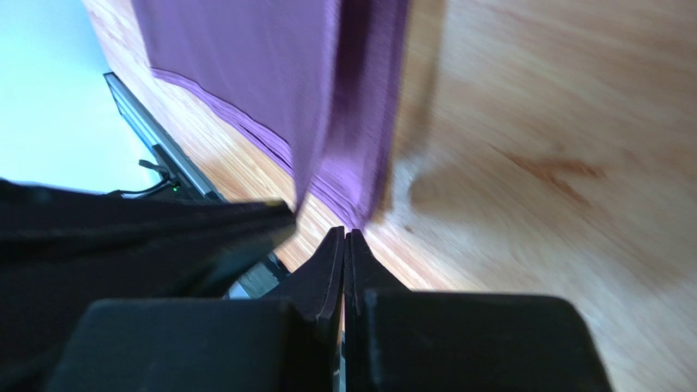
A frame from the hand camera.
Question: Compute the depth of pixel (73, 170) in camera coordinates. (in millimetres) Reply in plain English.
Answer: Maybe 639 mm.

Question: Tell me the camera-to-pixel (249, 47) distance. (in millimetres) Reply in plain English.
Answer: Approximately 183 mm.

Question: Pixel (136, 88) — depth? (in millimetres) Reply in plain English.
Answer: Somewhere near 449 mm.

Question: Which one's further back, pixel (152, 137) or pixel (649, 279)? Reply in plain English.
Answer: Farther: pixel (152, 137)

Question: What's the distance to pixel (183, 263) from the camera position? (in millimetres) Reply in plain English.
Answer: It's 90 mm away.

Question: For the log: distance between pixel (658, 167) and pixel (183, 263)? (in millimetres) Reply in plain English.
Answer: About 112 mm.

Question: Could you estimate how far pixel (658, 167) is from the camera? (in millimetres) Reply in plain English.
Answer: Depth: 75 mm.

